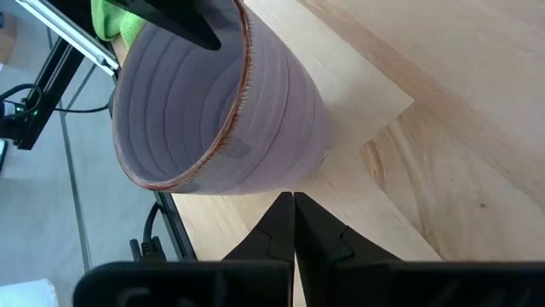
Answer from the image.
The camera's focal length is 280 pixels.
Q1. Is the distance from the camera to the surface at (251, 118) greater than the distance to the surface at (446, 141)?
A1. no

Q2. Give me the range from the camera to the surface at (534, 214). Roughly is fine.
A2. 0.12 m

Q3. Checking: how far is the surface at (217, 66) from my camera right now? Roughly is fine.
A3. 0.15 m

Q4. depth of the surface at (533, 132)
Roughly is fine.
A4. 0.12 m

